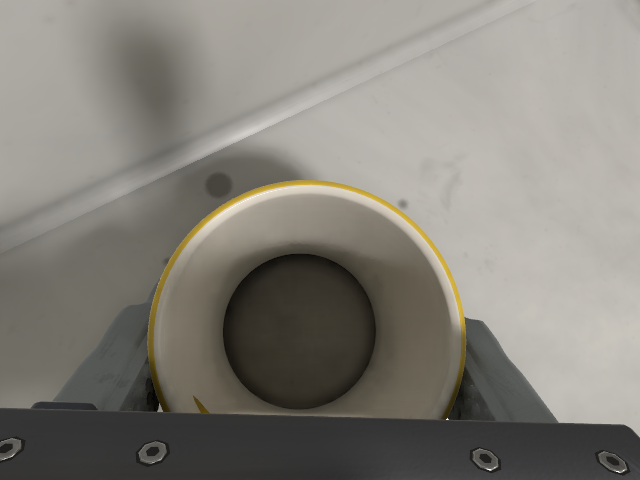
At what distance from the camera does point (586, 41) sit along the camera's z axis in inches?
9.70

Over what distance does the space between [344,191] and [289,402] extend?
0.369ft

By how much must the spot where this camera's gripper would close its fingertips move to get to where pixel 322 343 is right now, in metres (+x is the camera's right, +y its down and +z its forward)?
(0.007, 0.025, 0.033)

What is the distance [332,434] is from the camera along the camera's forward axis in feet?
0.231

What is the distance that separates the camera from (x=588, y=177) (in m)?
0.230

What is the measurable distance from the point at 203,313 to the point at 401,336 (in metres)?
0.070

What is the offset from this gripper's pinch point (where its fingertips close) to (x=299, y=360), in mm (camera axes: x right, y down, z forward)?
(-4, 32, 31)

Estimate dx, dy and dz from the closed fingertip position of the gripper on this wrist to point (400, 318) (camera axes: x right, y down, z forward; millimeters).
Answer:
(35, 8, -5)

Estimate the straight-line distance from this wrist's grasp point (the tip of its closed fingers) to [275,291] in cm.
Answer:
3.9

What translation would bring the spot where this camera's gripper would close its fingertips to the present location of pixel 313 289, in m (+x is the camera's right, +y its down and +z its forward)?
(0.002, 0.002, 0.037)

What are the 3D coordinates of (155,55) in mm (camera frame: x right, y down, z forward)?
(-57, -64, 152)

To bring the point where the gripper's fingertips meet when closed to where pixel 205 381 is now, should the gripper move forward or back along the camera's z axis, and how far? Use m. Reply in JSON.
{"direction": "back", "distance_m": 0.025}

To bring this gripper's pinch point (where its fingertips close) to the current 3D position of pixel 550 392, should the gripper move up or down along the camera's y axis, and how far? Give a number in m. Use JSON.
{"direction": "down", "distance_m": 0.051}

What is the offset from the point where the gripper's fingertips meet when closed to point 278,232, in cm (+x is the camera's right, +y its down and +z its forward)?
(-0.9, -2.3, -0.7)

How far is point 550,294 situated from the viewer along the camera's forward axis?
0.708 ft

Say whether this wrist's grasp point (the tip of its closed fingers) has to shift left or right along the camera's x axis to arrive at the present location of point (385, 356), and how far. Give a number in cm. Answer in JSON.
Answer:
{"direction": "right", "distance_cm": 3.1}

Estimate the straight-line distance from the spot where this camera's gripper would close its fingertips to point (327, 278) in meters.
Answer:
0.040

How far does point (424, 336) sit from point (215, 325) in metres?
0.085

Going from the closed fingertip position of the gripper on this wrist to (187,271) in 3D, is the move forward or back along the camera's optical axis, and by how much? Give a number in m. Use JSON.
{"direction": "back", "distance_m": 0.047}

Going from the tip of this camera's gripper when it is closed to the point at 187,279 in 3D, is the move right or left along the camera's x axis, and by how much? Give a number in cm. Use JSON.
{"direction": "left", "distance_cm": 3.1}
